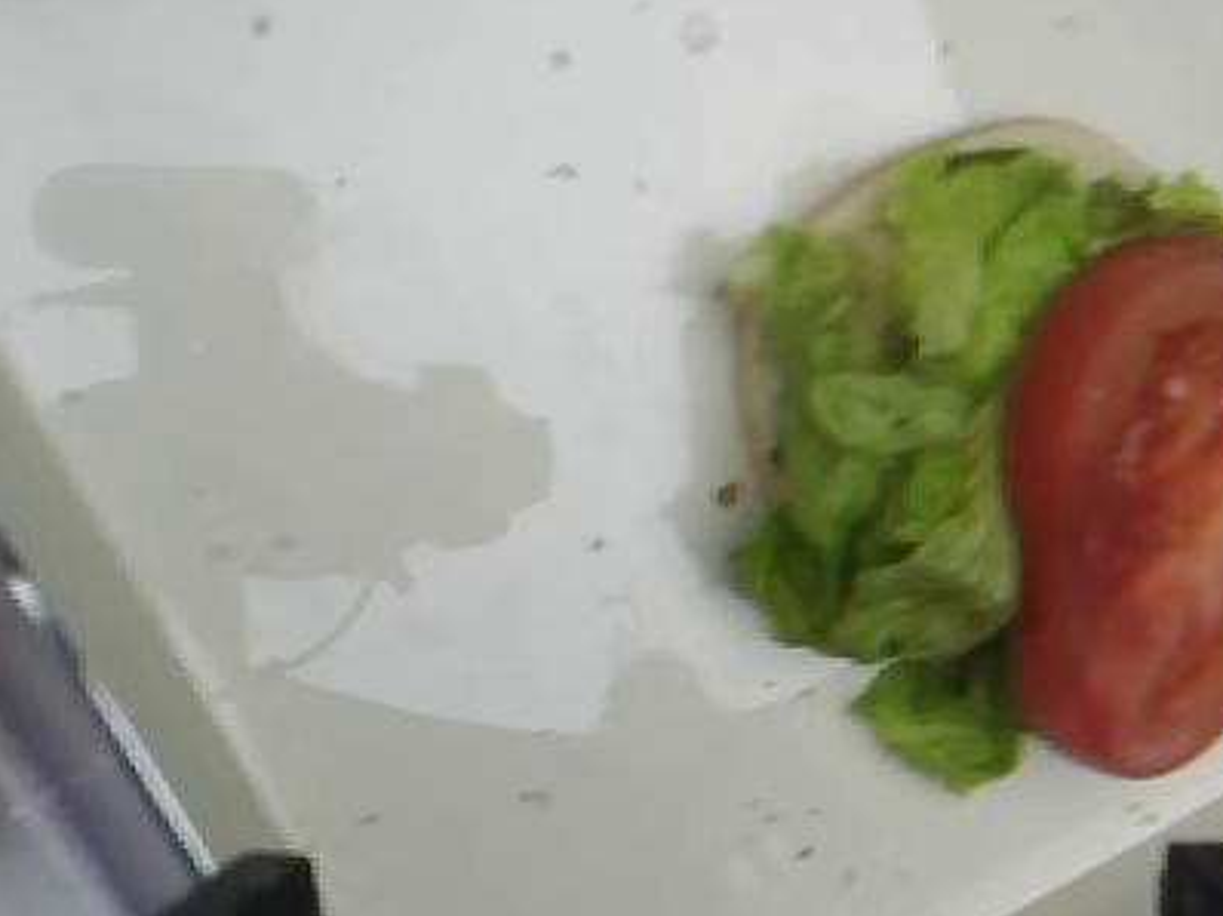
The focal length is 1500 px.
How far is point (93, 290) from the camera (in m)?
0.219
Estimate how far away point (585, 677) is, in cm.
25.5
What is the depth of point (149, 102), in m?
0.215
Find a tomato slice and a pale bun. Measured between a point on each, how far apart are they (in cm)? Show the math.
Tomato slice: pixel (1141, 496), depth: about 23.8 cm
Pale bun: pixel (1086, 149), depth: about 24.9 cm
Gap across the image: about 5.8 cm
Depth gap = 24.9 - 23.8 = 1.1 cm
Distance = sqrt(gap across the image^2 + depth gap^2) = sqrt(5.8^2 + 1.1^2) = 5.9 cm
